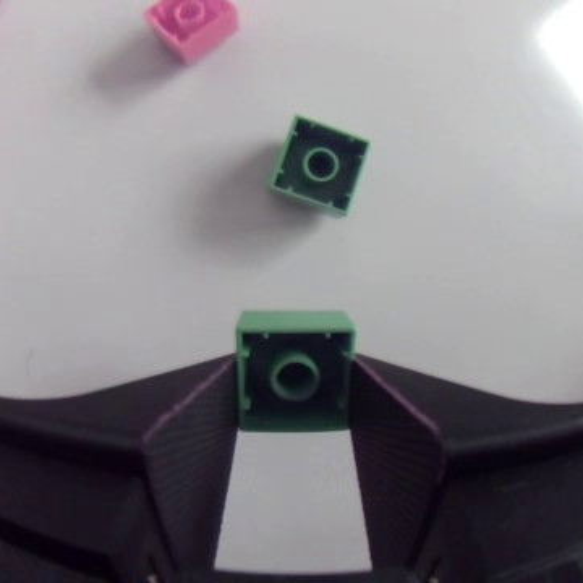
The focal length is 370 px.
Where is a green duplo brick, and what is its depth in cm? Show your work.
Position in the image: (321, 159)
Endpoints: (280, 151), (356, 179)
Size in pixels = √((356 − 280)² + (179 − 151)²) = 81 px
Physical size ≈ 3.2 cm
Depth = focal length × physical size ÷ size in pixels = 370 × 3.2 ÷ 81 = 14.6 cm
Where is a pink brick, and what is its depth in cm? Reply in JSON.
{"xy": [191, 23], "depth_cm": 13.2}
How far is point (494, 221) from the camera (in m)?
0.16
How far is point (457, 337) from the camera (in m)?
0.16
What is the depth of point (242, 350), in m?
0.10
